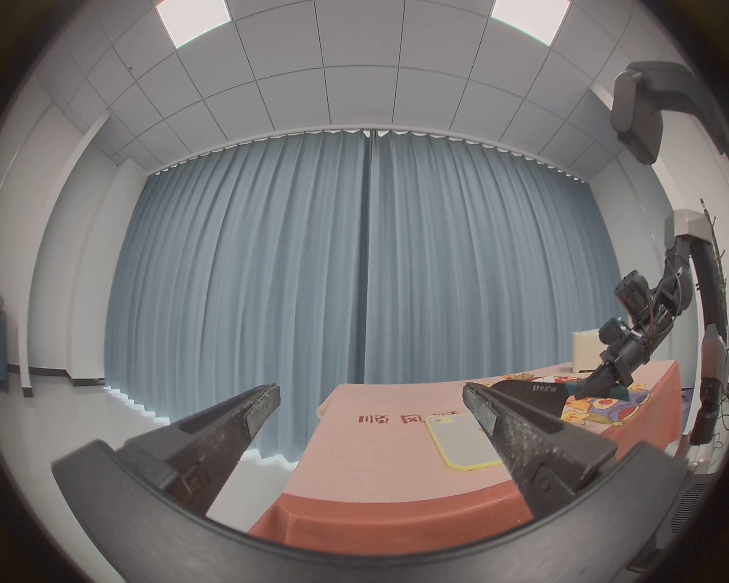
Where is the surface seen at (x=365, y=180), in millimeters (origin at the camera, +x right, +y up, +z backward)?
(15, 892, -1505)

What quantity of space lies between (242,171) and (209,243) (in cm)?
79.0

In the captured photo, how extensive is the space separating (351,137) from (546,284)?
2.208 meters

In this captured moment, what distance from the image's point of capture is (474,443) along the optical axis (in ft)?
0.812

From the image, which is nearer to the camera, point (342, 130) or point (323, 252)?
point (323, 252)

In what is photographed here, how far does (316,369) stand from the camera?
1151 millimetres

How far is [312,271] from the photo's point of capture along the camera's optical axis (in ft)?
4.296

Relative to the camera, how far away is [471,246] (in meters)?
1.355

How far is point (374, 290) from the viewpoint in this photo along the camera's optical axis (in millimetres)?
1257

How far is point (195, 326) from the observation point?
47.84 inches

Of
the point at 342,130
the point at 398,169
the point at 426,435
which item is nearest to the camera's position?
the point at 426,435

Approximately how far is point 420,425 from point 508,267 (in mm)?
1473

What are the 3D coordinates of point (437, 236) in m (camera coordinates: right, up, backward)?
(0.540, 0.386, -1.375)

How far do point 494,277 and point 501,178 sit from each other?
3.500 ft

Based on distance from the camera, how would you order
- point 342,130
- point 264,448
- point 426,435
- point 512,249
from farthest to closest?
point 342,130, point 512,249, point 264,448, point 426,435

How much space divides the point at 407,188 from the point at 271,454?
2.233m

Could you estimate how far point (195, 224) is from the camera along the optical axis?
4.666 feet

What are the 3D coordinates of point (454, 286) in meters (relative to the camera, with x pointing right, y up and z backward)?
(0.625, 0.021, -1.287)

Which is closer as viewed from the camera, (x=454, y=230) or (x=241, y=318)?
(x=241, y=318)

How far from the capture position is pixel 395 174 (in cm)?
148.8

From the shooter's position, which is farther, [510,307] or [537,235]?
[537,235]

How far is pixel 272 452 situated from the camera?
41.38 inches

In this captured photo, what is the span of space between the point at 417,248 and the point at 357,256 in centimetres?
43.2
